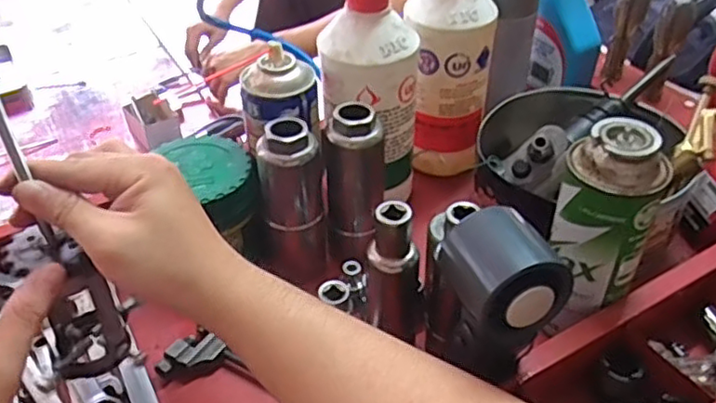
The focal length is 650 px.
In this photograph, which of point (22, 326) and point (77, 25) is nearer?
point (22, 326)

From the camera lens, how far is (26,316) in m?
0.362

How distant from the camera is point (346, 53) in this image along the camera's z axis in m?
0.530

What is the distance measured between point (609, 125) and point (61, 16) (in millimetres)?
2336

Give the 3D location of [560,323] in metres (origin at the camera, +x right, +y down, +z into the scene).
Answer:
(0.160, 0.097, 0.510)

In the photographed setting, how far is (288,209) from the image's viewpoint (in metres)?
0.528

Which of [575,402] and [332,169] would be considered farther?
[332,169]

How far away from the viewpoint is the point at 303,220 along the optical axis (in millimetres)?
540

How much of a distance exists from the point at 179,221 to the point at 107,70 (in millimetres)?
1830

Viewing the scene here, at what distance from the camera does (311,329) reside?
0.364 metres

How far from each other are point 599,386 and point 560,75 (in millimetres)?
358

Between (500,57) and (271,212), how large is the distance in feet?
0.989

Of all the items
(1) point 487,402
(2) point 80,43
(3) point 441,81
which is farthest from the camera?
(2) point 80,43

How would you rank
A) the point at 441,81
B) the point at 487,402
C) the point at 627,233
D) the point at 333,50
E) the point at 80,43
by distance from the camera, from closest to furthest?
1. the point at 487,402
2. the point at 627,233
3. the point at 333,50
4. the point at 441,81
5. the point at 80,43

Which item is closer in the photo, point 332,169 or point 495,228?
point 495,228

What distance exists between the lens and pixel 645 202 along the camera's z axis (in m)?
0.416

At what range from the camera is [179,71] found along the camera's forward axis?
1.935 m

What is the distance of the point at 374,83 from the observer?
54.0 centimetres

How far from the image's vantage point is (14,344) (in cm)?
35.3

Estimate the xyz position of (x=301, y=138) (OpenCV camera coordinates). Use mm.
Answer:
(-43, -48, 494)

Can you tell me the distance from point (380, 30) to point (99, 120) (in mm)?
1416

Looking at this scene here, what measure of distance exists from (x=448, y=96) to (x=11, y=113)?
5.225 feet

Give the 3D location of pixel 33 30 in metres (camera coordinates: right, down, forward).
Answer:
(-1.119, -0.592, 2.228)
